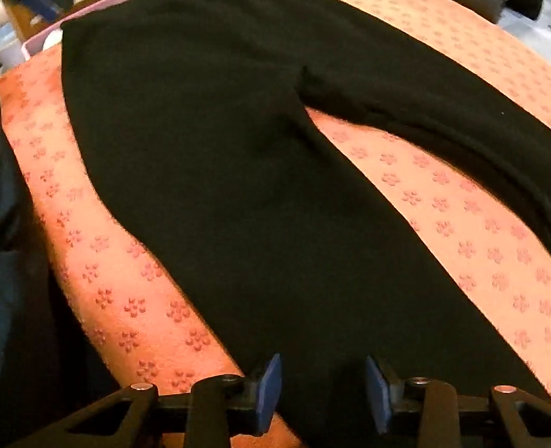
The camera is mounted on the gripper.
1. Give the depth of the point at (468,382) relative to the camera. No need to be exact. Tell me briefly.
Roughly 145 mm.
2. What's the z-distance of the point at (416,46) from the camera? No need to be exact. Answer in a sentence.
It's roughly 321 mm from the lens.
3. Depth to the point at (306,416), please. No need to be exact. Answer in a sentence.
I'd say 153 mm.
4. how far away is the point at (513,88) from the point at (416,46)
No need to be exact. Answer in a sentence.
The distance is about 103 mm.
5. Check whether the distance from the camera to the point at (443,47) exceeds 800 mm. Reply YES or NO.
NO
